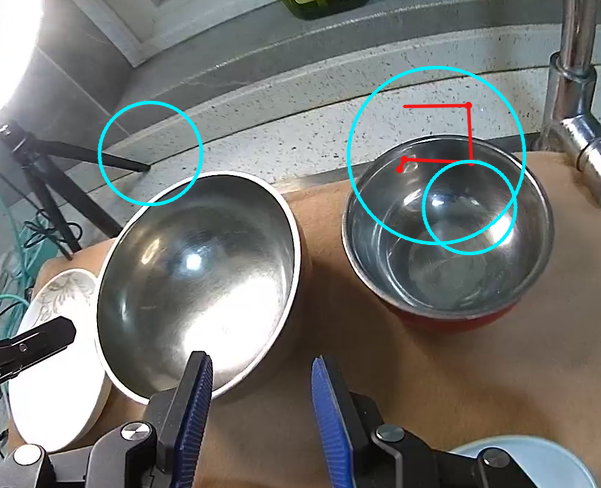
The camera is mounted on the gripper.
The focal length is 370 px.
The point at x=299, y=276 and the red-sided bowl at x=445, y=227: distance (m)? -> 0.100 metres.
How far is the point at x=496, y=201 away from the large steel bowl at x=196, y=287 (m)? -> 0.194 metres.
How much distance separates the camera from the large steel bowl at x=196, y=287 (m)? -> 0.237 metres.
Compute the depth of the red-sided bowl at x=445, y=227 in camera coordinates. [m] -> 0.206 metres.
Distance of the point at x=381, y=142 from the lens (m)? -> 0.322 metres.
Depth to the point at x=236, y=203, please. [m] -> 0.216 metres.
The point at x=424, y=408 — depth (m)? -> 0.176 metres.
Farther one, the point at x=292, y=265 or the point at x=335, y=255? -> The point at x=335, y=255.
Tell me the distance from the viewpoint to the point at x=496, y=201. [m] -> 0.182 metres.
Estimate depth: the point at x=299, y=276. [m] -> 0.165 metres.
